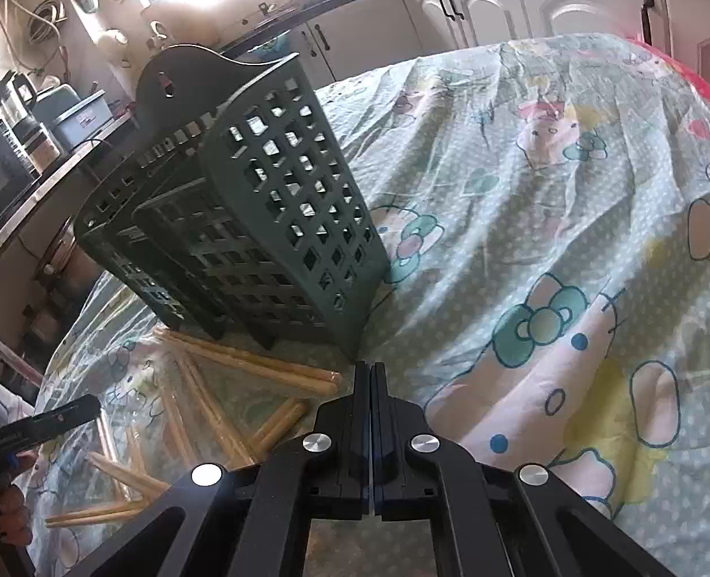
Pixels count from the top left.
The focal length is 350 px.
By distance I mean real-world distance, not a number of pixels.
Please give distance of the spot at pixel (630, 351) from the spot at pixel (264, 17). About 207.4 cm
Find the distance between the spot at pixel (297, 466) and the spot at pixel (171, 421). About 15.6 cm
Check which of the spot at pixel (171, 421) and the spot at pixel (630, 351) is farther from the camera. The spot at pixel (171, 421)
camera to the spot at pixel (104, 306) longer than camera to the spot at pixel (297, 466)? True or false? True
